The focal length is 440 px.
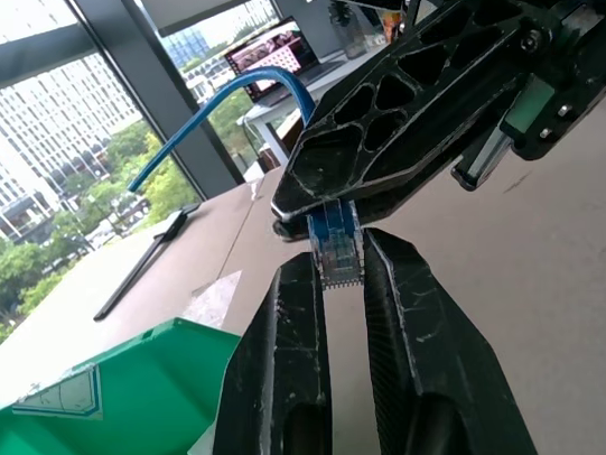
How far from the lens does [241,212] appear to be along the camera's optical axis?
58.2 centimetres

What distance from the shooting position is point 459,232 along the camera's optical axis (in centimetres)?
30.5

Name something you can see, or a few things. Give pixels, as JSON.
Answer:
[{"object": "clear plug", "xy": [334, 259]}]

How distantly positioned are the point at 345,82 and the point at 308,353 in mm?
66

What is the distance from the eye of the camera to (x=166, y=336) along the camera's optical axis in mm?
231

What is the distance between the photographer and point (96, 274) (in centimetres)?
67.4

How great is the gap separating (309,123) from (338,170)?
0.015 metres

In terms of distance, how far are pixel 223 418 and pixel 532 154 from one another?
0.096 metres

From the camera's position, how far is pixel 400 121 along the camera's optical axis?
95 millimetres

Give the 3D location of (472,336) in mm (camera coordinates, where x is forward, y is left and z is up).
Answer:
(63, -24, -16)

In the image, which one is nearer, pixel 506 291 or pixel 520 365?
pixel 520 365

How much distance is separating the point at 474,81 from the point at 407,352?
0.067 meters

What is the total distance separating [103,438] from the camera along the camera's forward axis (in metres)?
0.262

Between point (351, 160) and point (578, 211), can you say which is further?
point (578, 211)

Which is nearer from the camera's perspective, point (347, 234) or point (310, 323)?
point (310, 323)

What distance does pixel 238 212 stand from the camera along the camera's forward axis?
1.927 ft

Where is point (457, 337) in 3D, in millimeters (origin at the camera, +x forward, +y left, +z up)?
(63, -22, -16)

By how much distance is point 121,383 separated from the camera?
24.3 cm
